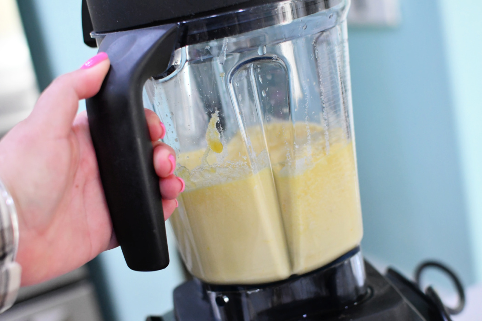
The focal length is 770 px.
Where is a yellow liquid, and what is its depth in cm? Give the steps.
Location: (268, 205)
Opposite edges: (177, 238), (356, 174)
Size in the image = √((356 − 177)² + (238 − 174)²) = 190 px
Real size ≈ 13.7 cm
Distance = focal length × real size / size in the image = 770 × 13.7 / 190 = 55.5 cm
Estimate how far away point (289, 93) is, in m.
0.546
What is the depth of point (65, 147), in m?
0.545
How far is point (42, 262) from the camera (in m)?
0.561
